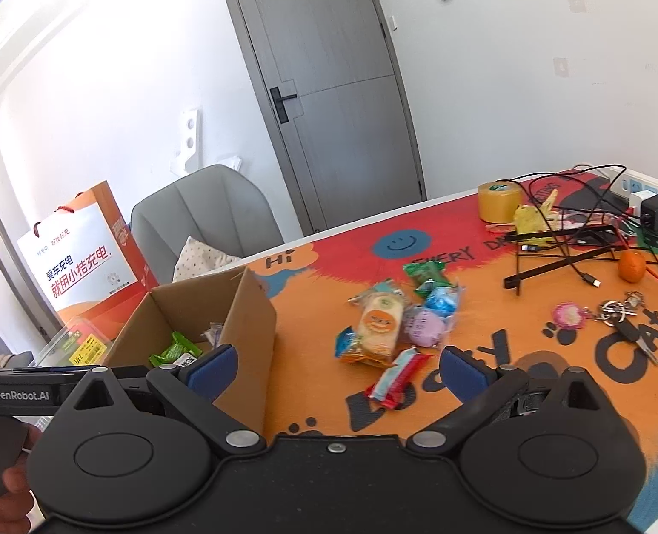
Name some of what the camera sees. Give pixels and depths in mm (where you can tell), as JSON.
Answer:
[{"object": "black stand", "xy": [558, 254], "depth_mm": 352}, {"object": "orange fruit", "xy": [632, 266]}, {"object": "open cardboard box", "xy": [247, 318], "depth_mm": 304}, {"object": "grey chair", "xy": [204, 216], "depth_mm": 1005}, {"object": "tape roll", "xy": [498, 201], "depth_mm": 450}, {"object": "red-blue stick packet", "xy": [396, 378], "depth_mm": 272}]

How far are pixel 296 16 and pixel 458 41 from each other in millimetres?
1072

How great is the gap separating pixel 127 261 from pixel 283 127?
61.70 inches

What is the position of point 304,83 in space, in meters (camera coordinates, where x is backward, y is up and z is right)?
(-1.683, 1.107, -0.153)

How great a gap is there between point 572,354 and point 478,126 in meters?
1.153

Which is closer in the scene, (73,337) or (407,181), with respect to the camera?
(73,337)

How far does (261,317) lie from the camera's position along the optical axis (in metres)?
0.339

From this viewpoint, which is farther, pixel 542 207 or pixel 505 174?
pixel 505 174

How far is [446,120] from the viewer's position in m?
1.361

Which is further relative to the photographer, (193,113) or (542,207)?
(193,113)

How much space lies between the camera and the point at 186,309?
1.265 feet

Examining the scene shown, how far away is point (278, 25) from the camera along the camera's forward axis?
1.479 m

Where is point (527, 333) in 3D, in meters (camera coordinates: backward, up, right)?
(-0.279, -0.069, 0.205)

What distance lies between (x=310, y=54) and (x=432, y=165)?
100.6cm

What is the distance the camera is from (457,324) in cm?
32.5

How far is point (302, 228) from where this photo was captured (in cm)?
214.0

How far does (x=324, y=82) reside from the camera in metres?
1.694

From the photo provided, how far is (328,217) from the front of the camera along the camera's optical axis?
2128 mm
